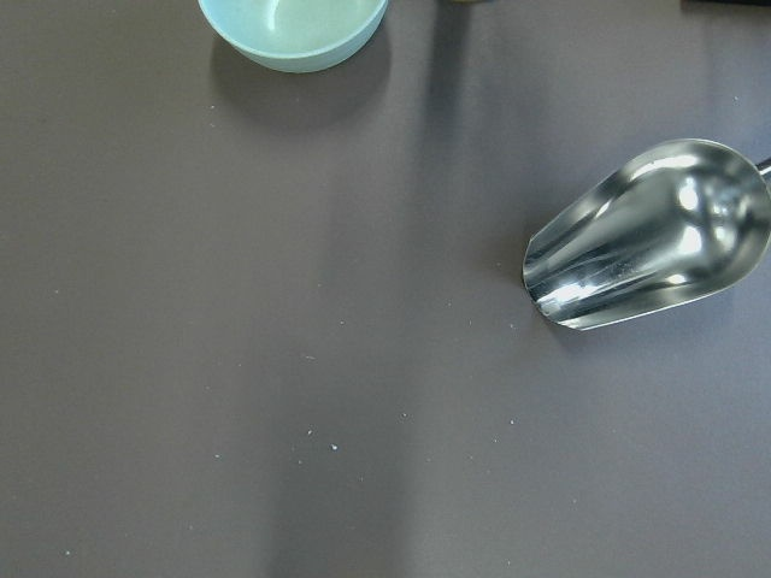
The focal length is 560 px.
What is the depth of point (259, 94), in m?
0.413
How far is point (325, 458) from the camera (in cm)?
36.9
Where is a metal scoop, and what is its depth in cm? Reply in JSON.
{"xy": [676, 225], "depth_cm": 35.1}
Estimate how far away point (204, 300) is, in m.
0.392
